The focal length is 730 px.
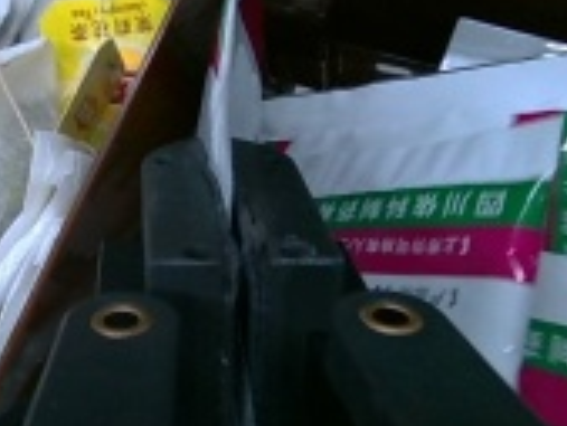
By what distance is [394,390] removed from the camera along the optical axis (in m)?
0.064

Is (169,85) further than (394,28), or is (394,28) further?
(394,28)

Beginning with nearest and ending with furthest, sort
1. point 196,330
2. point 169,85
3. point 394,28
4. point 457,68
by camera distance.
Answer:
point 196,330
point 169,85
point 457,68
point 394,28

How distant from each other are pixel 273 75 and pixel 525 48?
0.051m

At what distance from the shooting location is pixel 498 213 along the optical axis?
0.112 metres

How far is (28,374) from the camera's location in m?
0.106

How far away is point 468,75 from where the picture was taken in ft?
0.418

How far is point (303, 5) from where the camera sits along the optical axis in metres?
0.151

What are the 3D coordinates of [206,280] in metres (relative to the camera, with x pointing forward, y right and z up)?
(0.077, -0.008, -0.007)

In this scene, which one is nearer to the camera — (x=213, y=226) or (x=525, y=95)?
(x=213, y=226)

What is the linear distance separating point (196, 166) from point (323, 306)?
3.0cm

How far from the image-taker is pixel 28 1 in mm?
133

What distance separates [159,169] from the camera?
10.3 cm

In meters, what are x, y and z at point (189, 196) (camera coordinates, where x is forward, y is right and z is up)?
(0.090, -0.012, 0.002)

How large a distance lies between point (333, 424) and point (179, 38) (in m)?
0.059

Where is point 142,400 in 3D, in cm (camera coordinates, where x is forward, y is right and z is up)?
(6.0, -1.2, -1.5)

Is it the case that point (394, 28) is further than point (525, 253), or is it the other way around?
point (394, 28)

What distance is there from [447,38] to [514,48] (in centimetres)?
2.0

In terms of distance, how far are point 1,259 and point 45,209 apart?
0.034ft

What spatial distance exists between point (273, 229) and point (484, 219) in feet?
0.141

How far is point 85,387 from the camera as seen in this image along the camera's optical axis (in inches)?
2.37

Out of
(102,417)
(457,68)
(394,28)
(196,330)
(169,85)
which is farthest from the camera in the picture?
(394,28)

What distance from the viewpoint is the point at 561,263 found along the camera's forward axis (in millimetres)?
108
